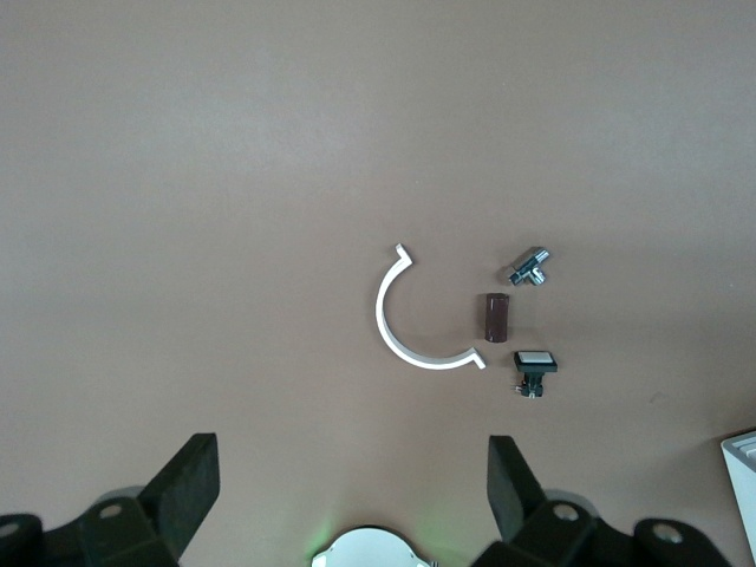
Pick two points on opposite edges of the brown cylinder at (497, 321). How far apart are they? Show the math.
Real size: about 6.4 cm
Endpoints: (497, 293), (497, 341)
Apparent size = 341 - 293 = 48 px
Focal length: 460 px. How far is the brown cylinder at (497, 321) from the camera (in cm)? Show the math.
Distance from the camera = focal length * real size / apparent size = 460 * 6.4 / 48 = 61.3 cm
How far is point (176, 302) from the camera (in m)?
0.65
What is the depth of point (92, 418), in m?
0.70
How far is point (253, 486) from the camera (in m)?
0.71
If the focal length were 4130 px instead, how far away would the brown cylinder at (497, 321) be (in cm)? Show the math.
Distance from the camera = focal length * real size / apparent size = 4130 * 6.4 / 48 = 550.7 cm
